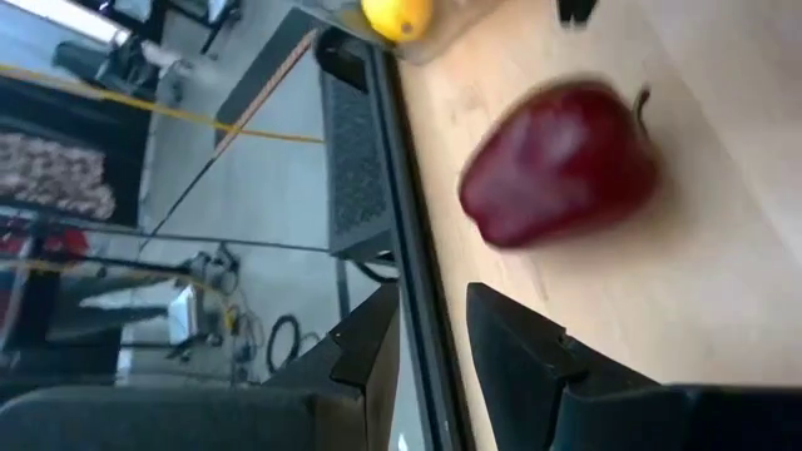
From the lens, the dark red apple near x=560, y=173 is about 15.6 centimetres away.
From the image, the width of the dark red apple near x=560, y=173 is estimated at 7.8 centimetres.
